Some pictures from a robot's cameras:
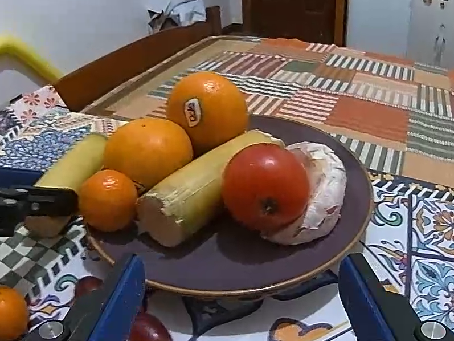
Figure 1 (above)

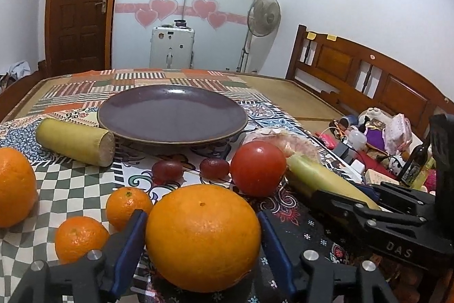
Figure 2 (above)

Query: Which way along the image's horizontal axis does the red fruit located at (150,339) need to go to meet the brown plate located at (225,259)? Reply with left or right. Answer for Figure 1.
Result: right
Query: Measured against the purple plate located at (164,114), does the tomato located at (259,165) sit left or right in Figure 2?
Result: right
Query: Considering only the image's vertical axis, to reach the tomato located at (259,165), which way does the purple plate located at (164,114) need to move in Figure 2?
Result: down
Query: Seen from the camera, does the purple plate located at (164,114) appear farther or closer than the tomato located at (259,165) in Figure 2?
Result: farther
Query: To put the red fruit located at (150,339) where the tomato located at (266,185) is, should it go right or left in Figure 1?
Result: right
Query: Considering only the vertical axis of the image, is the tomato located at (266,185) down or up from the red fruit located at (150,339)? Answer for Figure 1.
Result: up
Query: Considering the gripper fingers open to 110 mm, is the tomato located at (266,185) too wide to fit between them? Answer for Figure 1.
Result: No.
